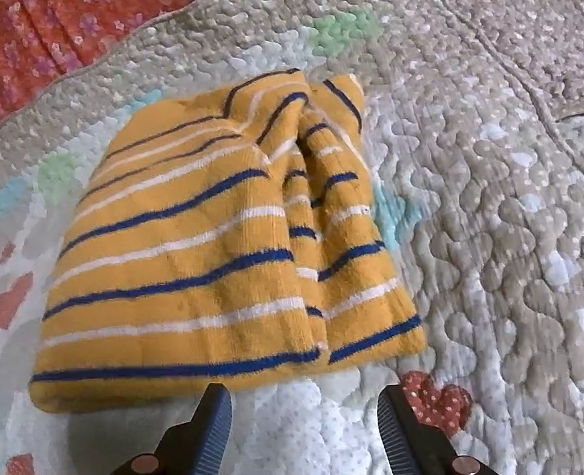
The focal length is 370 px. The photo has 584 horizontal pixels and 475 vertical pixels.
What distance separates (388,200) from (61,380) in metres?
0.220

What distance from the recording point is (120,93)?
428mm

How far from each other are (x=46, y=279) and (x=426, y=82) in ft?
1.379

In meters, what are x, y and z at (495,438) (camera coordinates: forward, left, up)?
(0.138, -0.097, -0.091)

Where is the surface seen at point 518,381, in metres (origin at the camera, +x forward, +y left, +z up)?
(0.143, -0.108, -0.065)

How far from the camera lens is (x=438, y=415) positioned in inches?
6.26

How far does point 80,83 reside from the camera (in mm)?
417

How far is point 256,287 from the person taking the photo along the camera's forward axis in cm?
15.5

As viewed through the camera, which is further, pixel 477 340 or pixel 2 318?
pixel 2 318

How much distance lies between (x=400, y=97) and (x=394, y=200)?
0.100 metres

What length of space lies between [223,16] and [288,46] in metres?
0.087

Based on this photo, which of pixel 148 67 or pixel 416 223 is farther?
pixel 148 67

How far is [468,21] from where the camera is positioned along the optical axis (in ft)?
1.005

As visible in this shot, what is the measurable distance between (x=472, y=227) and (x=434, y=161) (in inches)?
2.09

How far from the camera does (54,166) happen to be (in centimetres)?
45.5

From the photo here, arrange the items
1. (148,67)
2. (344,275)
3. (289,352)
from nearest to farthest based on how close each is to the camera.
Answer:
(289,352) < (344,275) < (148,67)

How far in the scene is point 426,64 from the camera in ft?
0.960

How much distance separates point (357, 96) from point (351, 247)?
0.152m

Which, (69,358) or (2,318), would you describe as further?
(2,318)

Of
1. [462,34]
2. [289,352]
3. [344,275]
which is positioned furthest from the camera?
[462,34]

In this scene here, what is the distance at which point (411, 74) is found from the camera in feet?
0.964

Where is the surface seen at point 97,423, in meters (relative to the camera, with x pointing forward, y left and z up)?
(0.192, 0.126, -0.112)

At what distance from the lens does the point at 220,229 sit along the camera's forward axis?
0.174 meters
